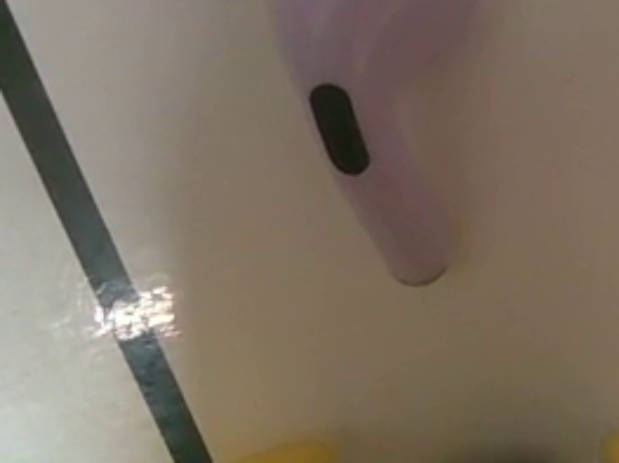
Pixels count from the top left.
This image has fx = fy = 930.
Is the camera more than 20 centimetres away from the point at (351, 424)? No.
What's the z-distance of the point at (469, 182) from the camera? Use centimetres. About 8.3 centimetres.
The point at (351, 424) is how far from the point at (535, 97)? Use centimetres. Looks like 3.9 centimetres.
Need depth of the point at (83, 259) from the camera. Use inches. About 3.7 inches from the camera.
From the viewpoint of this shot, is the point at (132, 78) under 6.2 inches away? Yes.
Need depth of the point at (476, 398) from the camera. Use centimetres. About 9.3 centimetres from the camera.
